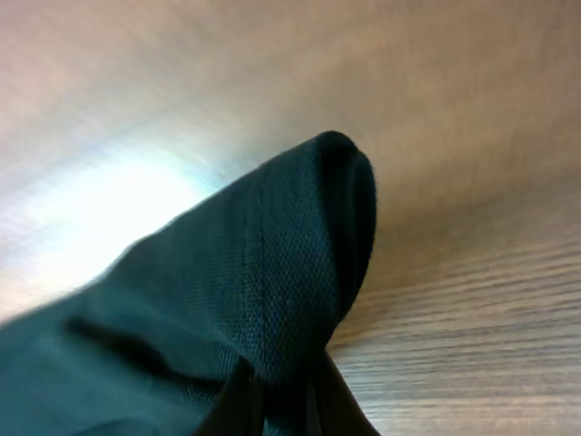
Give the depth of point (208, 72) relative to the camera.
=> 22.2 cm
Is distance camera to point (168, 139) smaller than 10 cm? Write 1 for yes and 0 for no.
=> 0
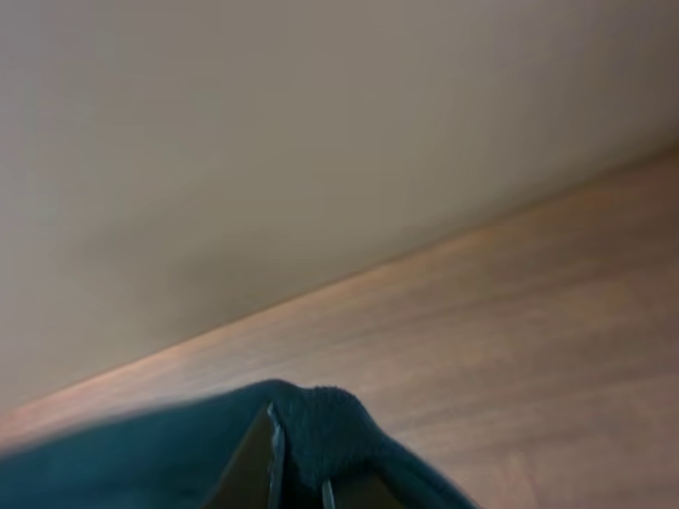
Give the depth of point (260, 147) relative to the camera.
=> 46.2 cm
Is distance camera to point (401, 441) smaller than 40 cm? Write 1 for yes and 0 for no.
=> 0
